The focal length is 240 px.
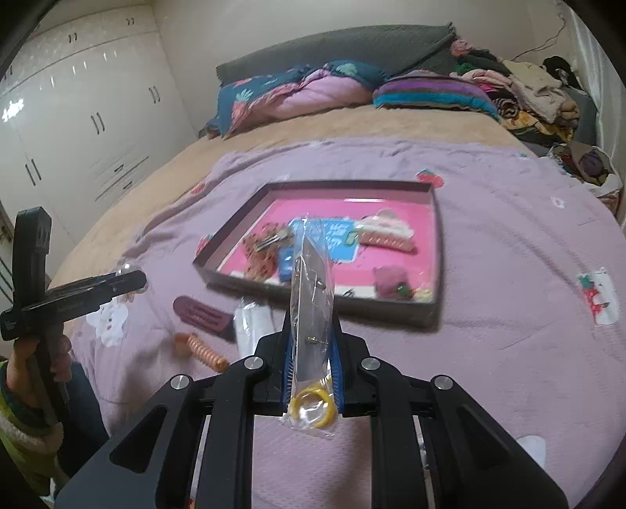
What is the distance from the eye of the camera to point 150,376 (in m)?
0.22

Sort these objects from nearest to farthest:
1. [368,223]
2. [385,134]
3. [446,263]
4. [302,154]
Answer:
[446,263] < [368,223] < [302,154] < [385,134]

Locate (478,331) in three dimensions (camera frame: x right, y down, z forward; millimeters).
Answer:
(159, 73, 182)

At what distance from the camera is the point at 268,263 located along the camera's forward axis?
0.997ft

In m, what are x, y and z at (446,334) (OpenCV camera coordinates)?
(0.126, 0.075, 0.193)

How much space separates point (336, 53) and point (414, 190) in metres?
1.86

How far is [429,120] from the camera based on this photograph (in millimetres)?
725

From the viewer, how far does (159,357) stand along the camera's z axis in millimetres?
242

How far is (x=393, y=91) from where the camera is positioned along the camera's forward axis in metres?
0.90

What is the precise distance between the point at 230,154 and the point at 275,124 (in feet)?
1.82

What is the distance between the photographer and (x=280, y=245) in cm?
30.9

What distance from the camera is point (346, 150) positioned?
0.56m

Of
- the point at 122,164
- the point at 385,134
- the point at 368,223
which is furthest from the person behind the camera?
the point at 122,164

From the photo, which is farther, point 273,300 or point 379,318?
point 273,300

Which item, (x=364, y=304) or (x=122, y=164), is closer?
(x=364, y=304)

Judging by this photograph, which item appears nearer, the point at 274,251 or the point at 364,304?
the point at 364,304

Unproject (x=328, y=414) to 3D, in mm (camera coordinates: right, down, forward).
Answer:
(13, 131, 165)

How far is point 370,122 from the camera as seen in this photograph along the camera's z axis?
800mm

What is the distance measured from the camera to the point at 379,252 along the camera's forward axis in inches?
11.52

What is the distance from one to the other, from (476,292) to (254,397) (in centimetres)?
24.4

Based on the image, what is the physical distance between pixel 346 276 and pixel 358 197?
0.17m

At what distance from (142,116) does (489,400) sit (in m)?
2.97

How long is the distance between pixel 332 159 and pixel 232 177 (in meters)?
0.27
